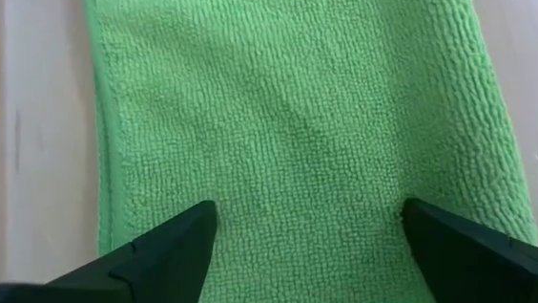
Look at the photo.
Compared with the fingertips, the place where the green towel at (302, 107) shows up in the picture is higher.
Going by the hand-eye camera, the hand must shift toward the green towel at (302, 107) up.
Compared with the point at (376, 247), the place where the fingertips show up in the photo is higher.
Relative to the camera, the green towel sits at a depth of 4 inches.
